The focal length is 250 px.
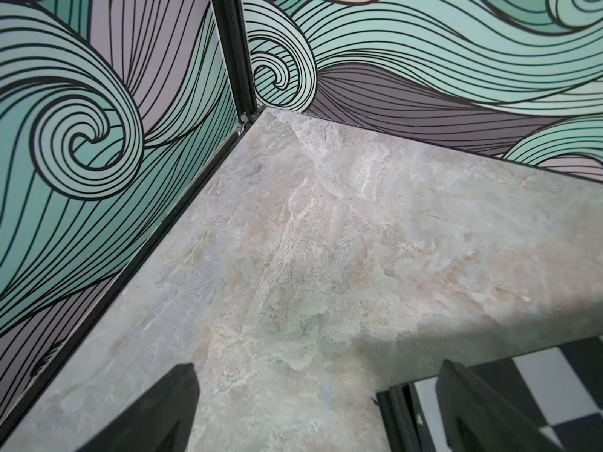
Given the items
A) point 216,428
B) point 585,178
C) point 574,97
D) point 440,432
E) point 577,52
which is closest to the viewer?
point 440,432

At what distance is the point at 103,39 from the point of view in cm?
24.9

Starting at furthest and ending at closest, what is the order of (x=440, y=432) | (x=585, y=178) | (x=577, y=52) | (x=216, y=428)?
(x=585, y=178) → (x=577, y=52) → (x=216, y=428) → (x=440, y=432)

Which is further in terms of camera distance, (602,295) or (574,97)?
(574,97)

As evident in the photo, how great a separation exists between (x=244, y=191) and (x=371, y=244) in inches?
6.82

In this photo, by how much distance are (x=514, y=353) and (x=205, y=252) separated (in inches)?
12.46

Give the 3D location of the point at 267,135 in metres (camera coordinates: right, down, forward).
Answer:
(-0.052, -0.130, 0.397)

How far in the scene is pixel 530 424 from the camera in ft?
0.197

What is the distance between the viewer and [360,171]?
35.0cm

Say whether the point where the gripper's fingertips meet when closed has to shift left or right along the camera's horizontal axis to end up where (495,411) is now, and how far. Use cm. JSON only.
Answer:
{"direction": "right", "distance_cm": 4.6}

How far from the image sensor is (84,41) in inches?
9.28

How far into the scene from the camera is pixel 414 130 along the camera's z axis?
0.411m

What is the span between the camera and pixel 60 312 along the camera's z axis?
0.886ft

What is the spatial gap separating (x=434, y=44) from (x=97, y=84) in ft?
1.276

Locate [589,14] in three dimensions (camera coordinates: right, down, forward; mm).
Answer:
(315, -217, 262)

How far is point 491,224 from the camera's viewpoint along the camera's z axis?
0.970 ft

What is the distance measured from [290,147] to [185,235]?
18.6 centimetres

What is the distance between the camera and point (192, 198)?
349 millimetres

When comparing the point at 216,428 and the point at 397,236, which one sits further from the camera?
the point at 397,236

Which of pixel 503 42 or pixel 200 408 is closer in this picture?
pixel 200 408

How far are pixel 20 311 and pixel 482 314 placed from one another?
42.4 centimetres

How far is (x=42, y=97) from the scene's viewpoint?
8.53 inches

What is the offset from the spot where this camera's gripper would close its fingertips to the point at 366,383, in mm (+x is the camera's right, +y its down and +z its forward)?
(49, 72, 113)

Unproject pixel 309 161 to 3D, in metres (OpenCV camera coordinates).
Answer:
(0.013, -0.086, 0.364)

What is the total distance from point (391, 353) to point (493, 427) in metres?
0.172

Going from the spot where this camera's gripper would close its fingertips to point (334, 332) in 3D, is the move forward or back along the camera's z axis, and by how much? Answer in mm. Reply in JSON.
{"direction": "forward", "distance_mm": 138}

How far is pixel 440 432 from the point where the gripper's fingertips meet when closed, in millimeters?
126
